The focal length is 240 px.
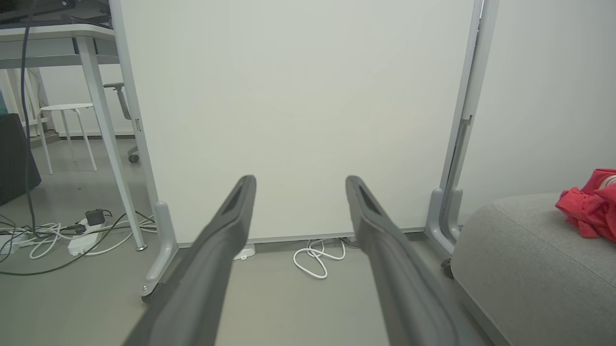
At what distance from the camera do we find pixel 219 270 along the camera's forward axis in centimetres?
7.1

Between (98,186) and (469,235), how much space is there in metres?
2.044

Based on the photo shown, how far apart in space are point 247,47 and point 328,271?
742mm

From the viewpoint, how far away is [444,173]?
831mm

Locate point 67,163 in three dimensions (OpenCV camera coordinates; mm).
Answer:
(-2116, -27, 1960)

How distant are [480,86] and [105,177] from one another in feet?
7.413

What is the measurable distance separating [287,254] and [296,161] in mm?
370

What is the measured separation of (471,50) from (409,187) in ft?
1.552

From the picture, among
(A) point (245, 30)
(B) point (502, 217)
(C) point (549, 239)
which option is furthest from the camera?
(A) point (245, 30)

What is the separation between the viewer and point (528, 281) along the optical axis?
16.31 inches

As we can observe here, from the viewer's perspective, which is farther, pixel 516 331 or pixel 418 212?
pixel 418 212

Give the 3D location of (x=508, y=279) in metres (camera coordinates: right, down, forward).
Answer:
(0.404, 0.230, 0.454)

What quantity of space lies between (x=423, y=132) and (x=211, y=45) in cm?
69.2

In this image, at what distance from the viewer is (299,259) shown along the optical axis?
0.849 metres

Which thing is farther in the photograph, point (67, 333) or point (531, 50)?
point (531, 50)

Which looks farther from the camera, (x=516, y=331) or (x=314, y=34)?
(x=314, y=34)

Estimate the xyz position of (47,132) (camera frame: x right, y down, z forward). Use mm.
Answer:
(-3172, -408, 2677)

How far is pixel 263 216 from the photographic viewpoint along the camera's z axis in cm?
81.7

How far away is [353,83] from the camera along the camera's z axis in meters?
0.695

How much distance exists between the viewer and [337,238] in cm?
96.1

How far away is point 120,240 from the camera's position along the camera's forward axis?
0.956m

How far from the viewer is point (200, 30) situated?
23.95 inches

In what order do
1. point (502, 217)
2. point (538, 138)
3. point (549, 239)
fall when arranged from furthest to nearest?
point (538, 138) > point (502, 217) > point (549, 239)
